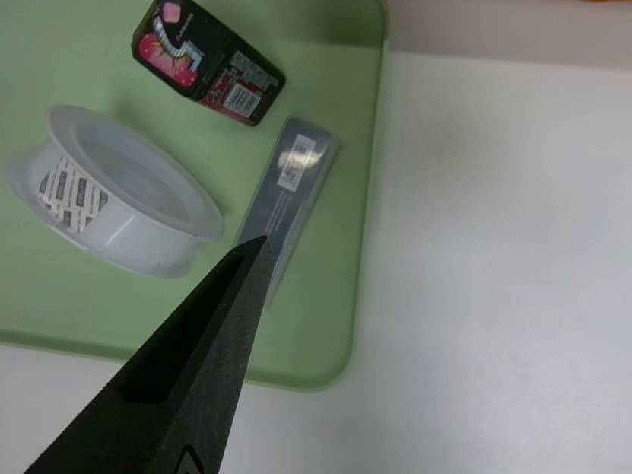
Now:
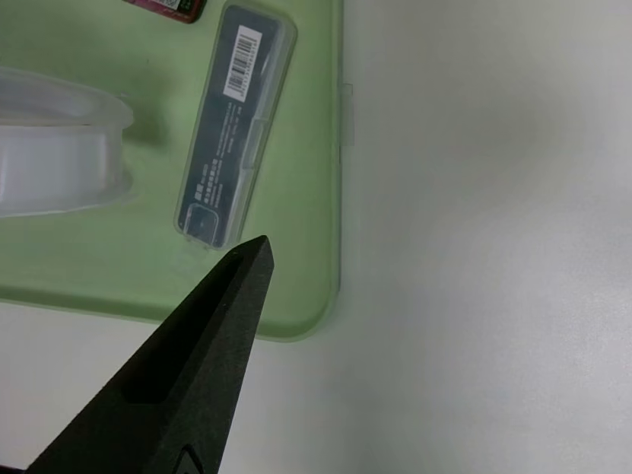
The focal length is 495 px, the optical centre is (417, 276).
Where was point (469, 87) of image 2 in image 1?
[474, 195]
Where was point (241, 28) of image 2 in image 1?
[299, 136]
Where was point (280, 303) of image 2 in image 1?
[301, 359]
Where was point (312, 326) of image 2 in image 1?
[329, 380]
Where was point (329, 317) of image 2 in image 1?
[344, 372]
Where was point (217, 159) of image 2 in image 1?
[264, 235]
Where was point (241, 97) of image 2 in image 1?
[292, 187]
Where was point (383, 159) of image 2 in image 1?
[402, 244]
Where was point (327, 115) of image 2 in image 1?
[359, 207]
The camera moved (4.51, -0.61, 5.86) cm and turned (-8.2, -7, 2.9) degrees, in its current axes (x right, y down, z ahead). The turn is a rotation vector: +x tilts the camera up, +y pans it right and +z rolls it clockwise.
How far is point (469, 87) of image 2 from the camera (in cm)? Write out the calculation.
Same point in image 1: (474, 195)
Lens distortion: small
Corrected for the turn = (474, 195) rotated by (8.2, 7, -2.9) degrees = (533, 113)
Parallax in x = 533 - 469 = 64 px
Pixels from centre = 533 - 417 = 116 px
Depth = (focal length * move right - pixels from centre * move ahead) / parallax = (495 * 4.51 - 116 * 5.86) / 64 = (2232.45 - 679.76) / 64 = 1552.69 / 64 = 24.3 cm
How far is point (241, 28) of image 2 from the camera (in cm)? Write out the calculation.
Same point in image 1: (299, 136)
Lens distortion: small
Corrected for the turn = (299, 136) rotated by (8.2, 7, -2.9) degrees = (348, 65)
Parallax in x = 348 - 241 = 107 px
Pixels from centre = 348 - 417 = -69 px
Depth = (focal length * move right - pixels from centre * move ahead) / parallax = (495 * 4.51 - (-69) * 5.86) / 107 = (2232.45 - (-404.34)) / 107 = 2636.79 / 107 = 24.6 cm
